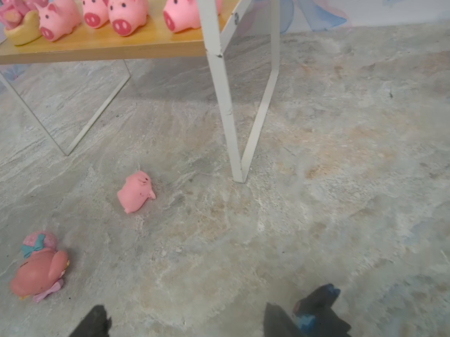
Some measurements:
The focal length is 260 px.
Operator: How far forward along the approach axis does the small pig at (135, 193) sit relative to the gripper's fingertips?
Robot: Around 19.6 centimetres.
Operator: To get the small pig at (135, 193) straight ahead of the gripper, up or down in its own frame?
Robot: Down.
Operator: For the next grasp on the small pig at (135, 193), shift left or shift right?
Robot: Left.
